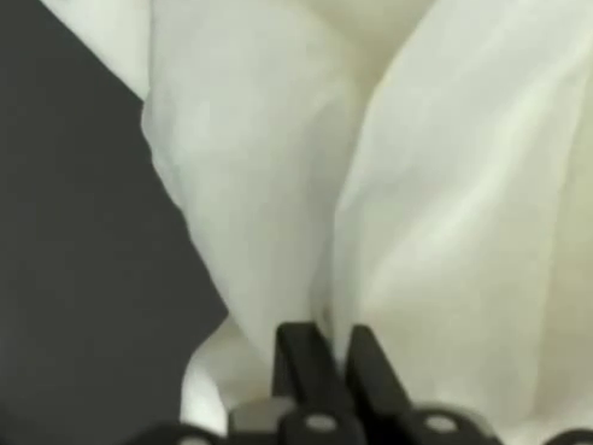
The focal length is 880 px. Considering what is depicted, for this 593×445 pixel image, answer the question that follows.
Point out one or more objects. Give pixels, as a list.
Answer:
- cream cloth bag (483, 156)

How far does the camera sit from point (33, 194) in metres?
2.292

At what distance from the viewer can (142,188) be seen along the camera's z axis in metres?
2.226

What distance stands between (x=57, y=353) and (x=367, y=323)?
269.1 cm

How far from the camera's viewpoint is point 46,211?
2.323 metres

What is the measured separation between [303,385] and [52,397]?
9.485 feet

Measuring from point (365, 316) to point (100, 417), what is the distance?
2887 millimetres

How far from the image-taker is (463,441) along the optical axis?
0.413 ft

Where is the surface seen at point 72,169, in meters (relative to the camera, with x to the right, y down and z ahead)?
(-0.570, -0.137, 2.217)

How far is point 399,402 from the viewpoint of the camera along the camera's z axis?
138 mm

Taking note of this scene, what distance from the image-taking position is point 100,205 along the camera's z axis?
2281 millimetres

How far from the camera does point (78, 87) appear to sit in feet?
6.737

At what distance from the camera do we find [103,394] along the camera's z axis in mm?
2801

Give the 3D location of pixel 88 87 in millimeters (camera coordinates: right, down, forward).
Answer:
(-487, -317, 2051)
